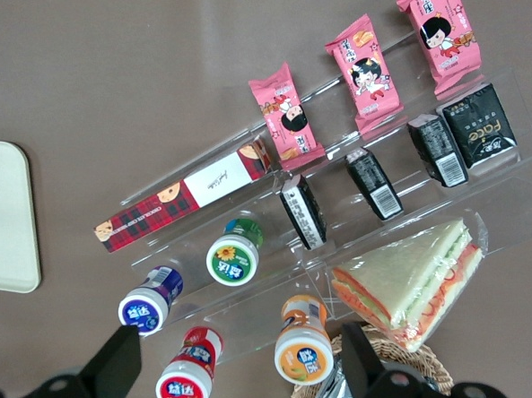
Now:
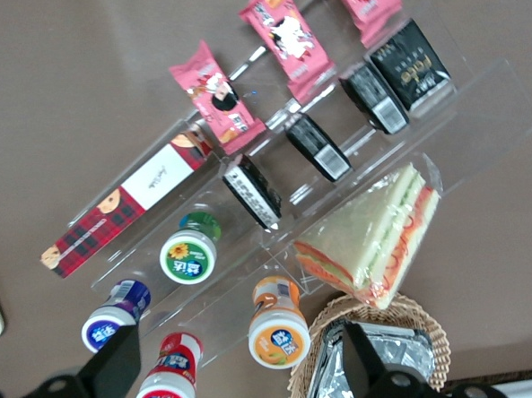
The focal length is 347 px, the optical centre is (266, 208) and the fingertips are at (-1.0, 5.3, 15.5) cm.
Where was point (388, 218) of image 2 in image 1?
[433, 267]
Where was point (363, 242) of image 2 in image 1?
[406, 285]
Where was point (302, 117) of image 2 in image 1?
[367, 154]
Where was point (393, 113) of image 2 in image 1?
[454, 168]
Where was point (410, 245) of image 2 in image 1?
[447, 296]
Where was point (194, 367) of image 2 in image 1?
[214, 363]
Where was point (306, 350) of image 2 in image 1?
[327, 373]
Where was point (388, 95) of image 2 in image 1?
[453, 150]
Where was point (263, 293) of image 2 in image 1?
[294, 309]
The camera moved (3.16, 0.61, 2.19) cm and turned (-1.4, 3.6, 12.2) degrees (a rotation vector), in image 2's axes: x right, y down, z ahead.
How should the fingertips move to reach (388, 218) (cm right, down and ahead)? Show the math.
Match in image 1: (433, 267)
Lens distortion: small
Corrected for the turn = (433, 267) rotated by (1.4, -3.6, -12.2) degrees = (414, 224)
Shift in x = 414 - 388 = 26 px
Pixels from centre = 414 - 266 = 148 px
Depth = (focal length * move right - pixels from centre * move ahead) / shift = (347 * 3.16 - 148 * 2.19) / 26 = (1096.52 - 324.12) / 26 = 772.4 / 26 = 29.7 cm
Right of the camera = (x - centre x) * depth / focal length = (388 - 266) * 29.7 / 347 = 10.4 cm
Down from the camera = (y - centre y) * depth / focal length = (218 - 208) * 29.7 / 347 = 0.9 cm
From the fingertips = (right, down, depth) - fingertips = (10.4, 0.9, 29.7) - (-1.0, 5.3, 15.5) = (11.4, -4.4, 14.2) cm
Between the fingers? no
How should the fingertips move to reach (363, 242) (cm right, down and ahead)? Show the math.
Match in image 1: (406, 285)
Lens distortion: small
Corrected for the turn = (406, 285) rotated by (1.4, -3.6, -12.2) degrees = (393, 246)
Shift in x = 393 - 363 = 30 px
Pixels from centre = 393 - 266 = 127 px
Depth = (focal length * move right - pixels from centre * move ahead) / shift = (347 * 3.16 - 127 * 2.19) / 30 = (1096.52 - 278.13) / 30 = 818.39 / 30 = 27.3 cm
Right of the camera = (x - centre x) * depth / focal length = (363 - 266) * 27.3 / 347 = 7.6 cm
Down from the camera = (y - centre y) * depth / focal length = (242 - 208) * 27.3 / 347 = 2.7 cm
From the fingertips = (right, down, depth) - fingertips = (7.6, 2.7, 27.3) - (-1.0, 5.3, 15.5) = (8.6, -2.6, 11.8) cm
Between the fingers? no
